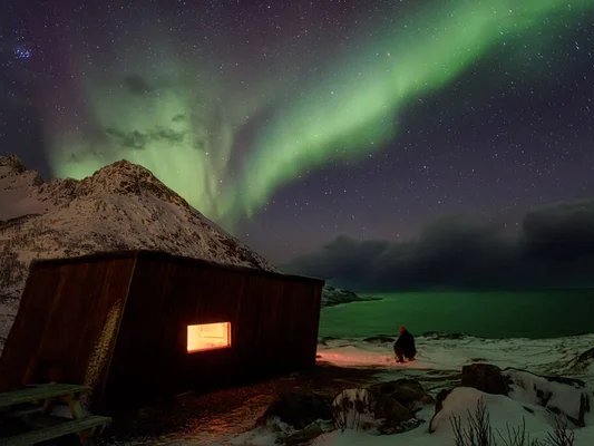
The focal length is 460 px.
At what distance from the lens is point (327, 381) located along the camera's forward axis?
521 inches

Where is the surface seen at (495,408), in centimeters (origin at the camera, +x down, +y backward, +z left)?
(265, -651, -283)

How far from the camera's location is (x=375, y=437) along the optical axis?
22.4ft

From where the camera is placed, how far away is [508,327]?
76.4 m

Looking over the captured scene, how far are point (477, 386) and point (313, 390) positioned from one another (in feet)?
15.9

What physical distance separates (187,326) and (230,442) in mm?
4138

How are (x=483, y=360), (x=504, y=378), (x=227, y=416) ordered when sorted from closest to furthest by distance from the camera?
1. (x=504, y=378)
2. (x=227, y=416)
3. (x=483, y=360)

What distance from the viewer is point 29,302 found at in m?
11.1

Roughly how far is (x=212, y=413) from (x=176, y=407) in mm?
912

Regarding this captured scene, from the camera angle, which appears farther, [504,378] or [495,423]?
[504,378]

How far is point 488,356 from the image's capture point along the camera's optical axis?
20.4 metres

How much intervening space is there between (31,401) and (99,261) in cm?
310

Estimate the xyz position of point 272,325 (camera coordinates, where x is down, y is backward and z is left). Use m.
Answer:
(3.15, -14.08, 0.76)

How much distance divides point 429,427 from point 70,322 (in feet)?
25.5

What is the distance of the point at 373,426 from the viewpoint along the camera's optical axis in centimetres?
733

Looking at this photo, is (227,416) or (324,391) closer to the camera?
(227,416)

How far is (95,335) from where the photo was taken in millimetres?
9668

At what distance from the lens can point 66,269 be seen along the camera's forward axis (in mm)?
10787

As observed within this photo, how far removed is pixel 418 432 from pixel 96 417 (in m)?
4.98

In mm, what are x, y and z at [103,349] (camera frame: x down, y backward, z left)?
(2630, -9480, 4025)

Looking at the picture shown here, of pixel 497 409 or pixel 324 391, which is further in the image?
pixel 324 391

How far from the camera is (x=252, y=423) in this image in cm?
886

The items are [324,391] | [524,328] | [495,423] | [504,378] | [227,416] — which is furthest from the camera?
[524,328]
